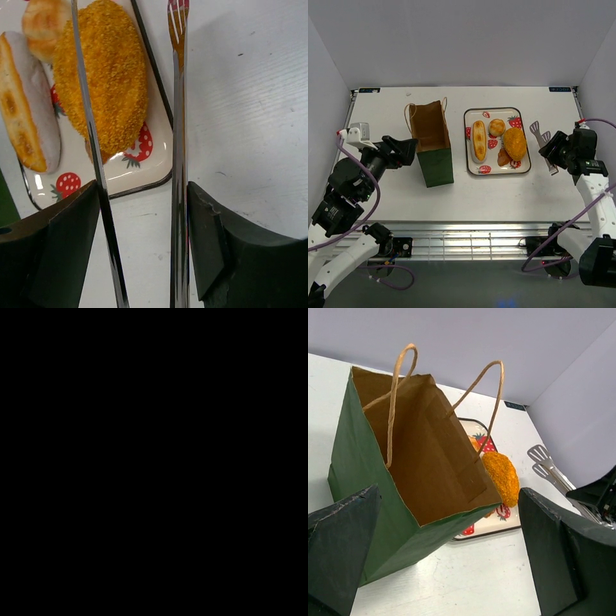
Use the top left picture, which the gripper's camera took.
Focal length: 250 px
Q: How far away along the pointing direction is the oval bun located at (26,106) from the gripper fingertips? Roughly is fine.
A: approx. 7 in
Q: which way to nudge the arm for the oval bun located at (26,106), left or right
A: left
